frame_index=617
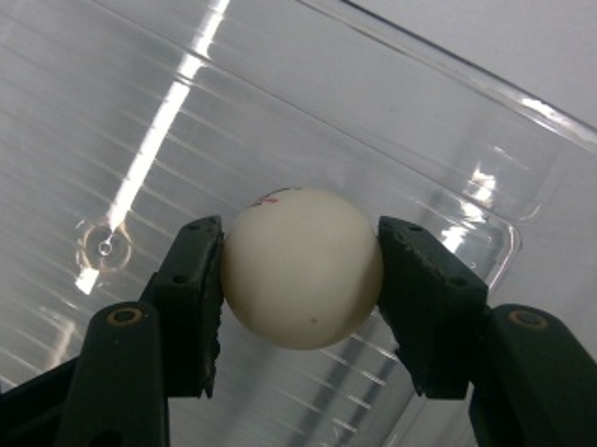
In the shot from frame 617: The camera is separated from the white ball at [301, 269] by 3 inches.
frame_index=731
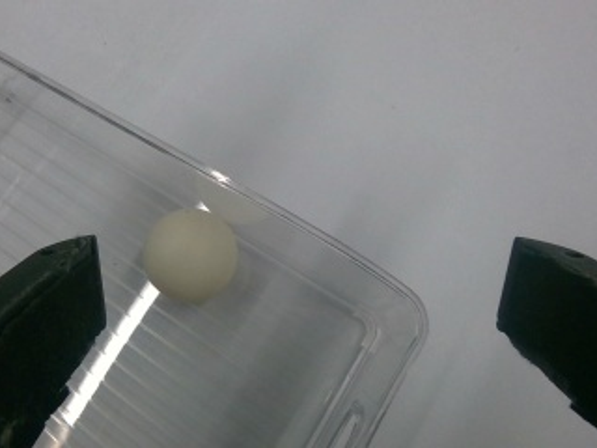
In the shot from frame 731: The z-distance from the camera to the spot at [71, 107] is 9 inches.
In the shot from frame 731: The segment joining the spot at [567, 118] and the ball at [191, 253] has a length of 8 inches.
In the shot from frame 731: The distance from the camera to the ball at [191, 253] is 7 inches.
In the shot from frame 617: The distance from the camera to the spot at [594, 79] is 6 inches.
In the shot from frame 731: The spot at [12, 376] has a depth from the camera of 2 inches.
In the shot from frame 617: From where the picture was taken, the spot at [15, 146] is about 6 inches away.
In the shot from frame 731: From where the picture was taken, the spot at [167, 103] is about 9 inches away.
